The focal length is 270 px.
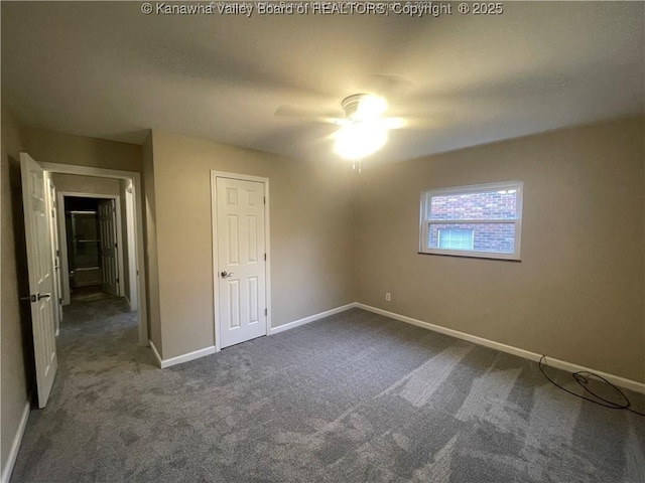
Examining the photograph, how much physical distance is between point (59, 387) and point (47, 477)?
3.76ft

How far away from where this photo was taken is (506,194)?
311cm

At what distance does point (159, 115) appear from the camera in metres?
2.29

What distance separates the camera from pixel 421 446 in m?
1.80

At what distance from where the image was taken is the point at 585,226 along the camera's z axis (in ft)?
8.52

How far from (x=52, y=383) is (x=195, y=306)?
1.29 m

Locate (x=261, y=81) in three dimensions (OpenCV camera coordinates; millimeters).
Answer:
(-392, -1033, 1753)

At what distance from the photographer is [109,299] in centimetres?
528

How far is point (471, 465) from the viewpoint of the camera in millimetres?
1660

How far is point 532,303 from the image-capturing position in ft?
9.59

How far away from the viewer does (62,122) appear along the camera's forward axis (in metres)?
2.40

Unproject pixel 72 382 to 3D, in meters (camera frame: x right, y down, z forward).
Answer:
(-2.30, 1.30, 2.50)

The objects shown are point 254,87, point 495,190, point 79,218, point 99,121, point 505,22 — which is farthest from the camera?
point 79,218

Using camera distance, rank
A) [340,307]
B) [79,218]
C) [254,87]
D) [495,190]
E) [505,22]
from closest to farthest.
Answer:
[505,22] → [254,87] → [495,190] → [340,307] → [79,218]

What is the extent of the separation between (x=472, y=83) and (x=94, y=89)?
2528 mm

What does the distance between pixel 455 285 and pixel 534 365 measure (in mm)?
1112

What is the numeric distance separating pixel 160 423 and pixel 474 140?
153 inches

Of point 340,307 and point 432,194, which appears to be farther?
point 340,307

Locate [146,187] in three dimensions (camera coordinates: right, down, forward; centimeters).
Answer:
(-191, -58, 296)

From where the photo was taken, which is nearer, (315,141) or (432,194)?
(315,141)

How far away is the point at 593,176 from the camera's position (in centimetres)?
254

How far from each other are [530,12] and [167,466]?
304 cm

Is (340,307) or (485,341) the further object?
(340,307)
